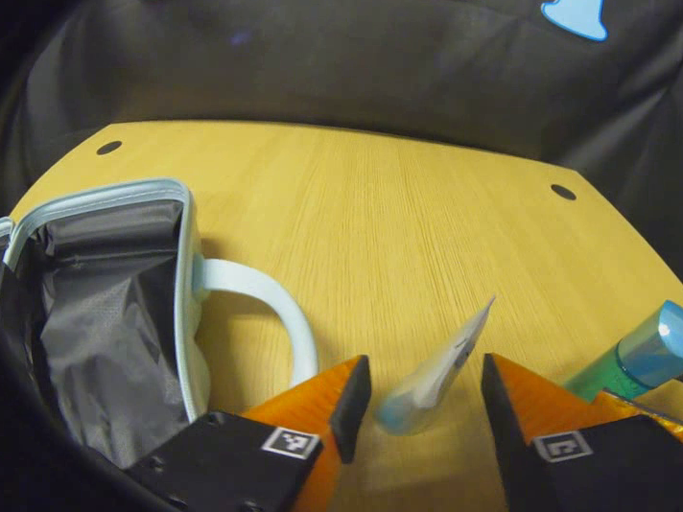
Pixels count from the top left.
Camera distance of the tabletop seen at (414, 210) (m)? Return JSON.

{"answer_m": 0.35}

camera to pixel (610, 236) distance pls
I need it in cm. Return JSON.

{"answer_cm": 35}

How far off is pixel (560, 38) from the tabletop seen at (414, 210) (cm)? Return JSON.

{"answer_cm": 46}

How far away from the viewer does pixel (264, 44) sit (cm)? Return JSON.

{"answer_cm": 39}

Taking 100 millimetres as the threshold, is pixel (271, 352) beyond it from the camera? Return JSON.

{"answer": true}

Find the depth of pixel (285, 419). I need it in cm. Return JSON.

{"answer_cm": 10}

